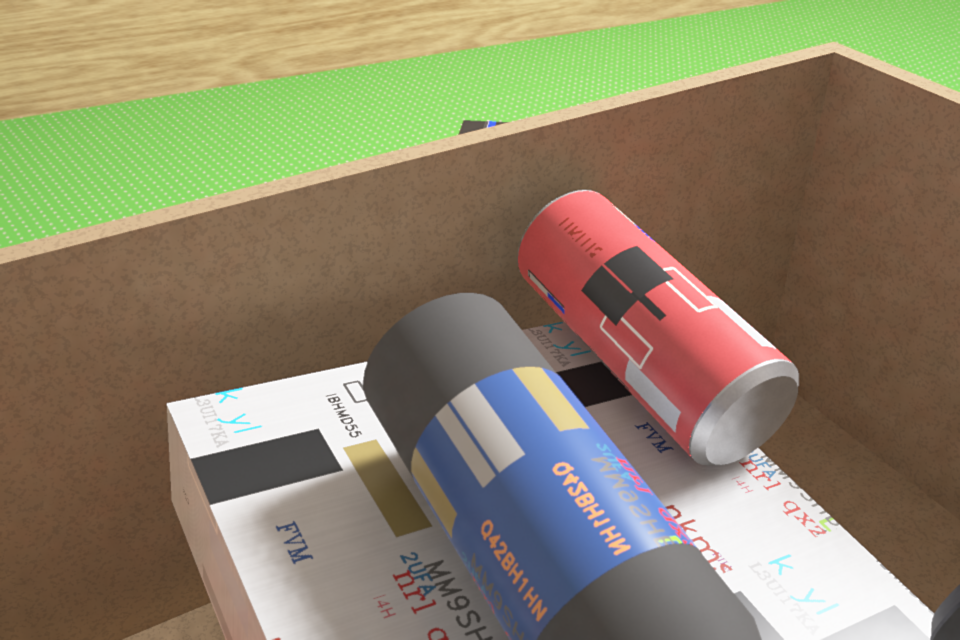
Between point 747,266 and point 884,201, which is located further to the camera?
point 747,266

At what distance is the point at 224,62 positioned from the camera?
3.42 m

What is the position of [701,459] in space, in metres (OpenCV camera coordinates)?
(0.086, 0.054, 0.373)

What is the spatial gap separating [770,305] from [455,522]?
0.37 meters

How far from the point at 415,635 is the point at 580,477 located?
7.6 centimetres

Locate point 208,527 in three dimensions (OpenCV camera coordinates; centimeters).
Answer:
(-9.6, 7.3, 34.1)

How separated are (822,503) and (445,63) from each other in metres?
3.29

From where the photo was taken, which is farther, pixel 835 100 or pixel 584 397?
pixel 835 100

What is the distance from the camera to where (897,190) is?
504 millimetres

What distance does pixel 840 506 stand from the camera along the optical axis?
0.54m

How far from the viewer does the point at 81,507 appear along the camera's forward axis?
1.385ft

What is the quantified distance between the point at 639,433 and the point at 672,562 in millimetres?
141

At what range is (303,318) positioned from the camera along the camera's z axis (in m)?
0.43

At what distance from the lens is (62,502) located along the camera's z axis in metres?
0.42

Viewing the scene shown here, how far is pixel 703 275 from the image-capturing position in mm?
555

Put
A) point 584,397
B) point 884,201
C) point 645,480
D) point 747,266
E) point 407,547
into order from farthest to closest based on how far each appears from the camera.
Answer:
point 747,266 → point 884,201 → point 584,397 → point 645,480 → point 407,547

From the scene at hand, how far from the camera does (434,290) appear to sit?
0.46 m

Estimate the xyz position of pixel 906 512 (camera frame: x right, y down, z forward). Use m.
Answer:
(0.237, 0.107, 0.538)

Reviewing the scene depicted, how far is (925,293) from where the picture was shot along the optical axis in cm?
50.8

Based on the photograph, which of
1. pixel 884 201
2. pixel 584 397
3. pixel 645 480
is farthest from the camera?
pixel 884 201

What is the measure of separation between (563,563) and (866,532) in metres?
0.33

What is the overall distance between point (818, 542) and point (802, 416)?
0.840ft

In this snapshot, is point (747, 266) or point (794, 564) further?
point (747, 266)
